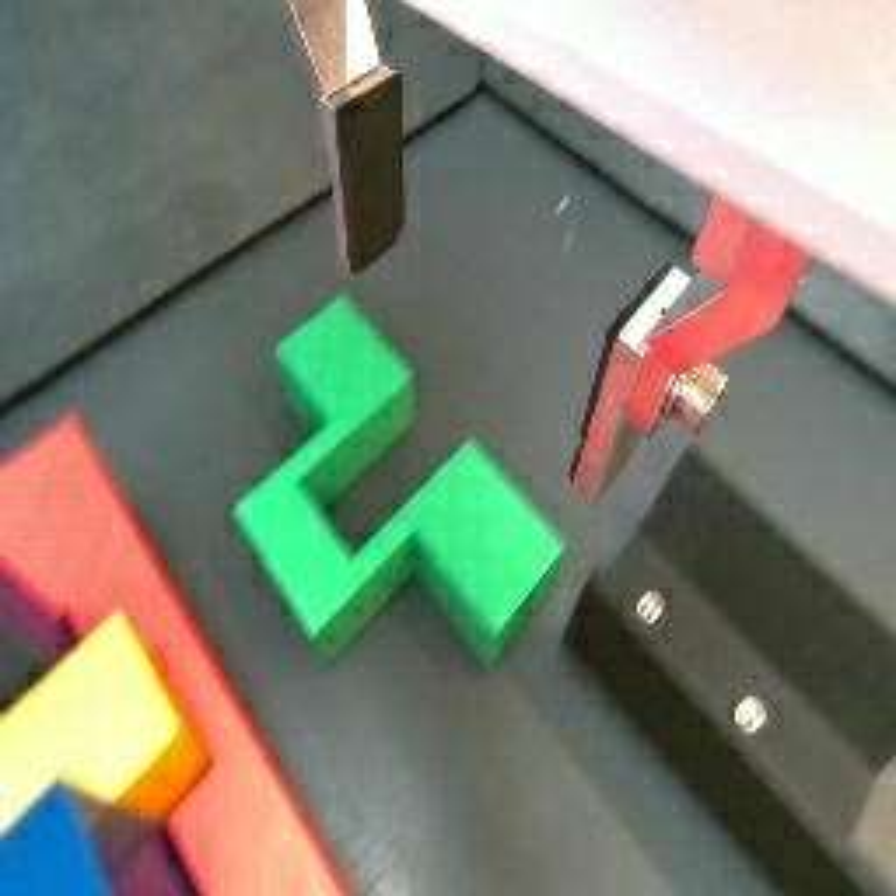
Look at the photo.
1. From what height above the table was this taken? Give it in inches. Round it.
10 inches
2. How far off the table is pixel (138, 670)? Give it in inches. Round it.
3 inches
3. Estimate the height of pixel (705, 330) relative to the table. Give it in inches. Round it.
7 inches
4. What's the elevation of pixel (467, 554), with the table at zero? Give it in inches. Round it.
1 inch
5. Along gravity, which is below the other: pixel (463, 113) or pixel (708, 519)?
pixel (463, 113)
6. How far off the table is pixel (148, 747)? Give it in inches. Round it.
3 inches
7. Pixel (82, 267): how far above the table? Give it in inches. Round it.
1 inch
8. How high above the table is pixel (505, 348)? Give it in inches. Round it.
0 inches
